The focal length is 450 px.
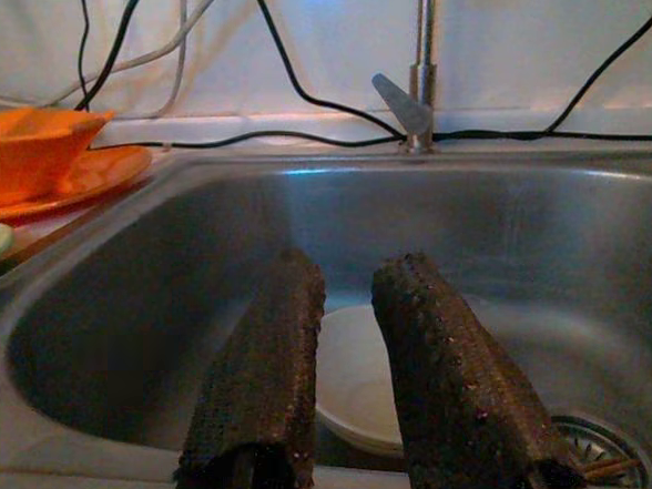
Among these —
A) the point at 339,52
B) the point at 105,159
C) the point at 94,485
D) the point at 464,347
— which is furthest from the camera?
the point at 339,52

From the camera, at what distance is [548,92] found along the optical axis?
0.497 m

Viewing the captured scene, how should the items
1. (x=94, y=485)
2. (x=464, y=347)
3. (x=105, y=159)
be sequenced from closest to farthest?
(x=464, y=347) → (x=94, y=485) → (x=105, y=159)

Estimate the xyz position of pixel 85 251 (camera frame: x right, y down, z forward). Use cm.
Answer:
(-15.8, 0.4, 28.8)

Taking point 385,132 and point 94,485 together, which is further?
point 385,132

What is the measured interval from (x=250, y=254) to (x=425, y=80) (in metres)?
0.254

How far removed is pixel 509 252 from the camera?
46.0 cm

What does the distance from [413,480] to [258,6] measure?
512 mm

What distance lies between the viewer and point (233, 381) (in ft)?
0.207

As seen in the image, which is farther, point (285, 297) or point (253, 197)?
point (253, 197)

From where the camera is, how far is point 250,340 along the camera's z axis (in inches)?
2.70

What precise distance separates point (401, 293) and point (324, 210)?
1.257 ft

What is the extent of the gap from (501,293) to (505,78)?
240mm

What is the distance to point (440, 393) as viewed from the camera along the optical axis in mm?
68

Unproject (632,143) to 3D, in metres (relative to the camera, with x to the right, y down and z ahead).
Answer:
(0.326, -0.107, 0.470)

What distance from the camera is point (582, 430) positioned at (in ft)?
1.235

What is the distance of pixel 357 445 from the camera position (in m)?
0.322

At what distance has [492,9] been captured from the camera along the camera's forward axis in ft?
1.527

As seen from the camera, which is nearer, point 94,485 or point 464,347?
point 464,347

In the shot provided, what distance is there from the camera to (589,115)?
1.630ft

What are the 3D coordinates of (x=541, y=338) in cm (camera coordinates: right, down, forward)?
(21.8, 9.5, 45.0)

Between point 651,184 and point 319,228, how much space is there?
305 mm

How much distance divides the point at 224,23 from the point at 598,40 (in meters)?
0.404
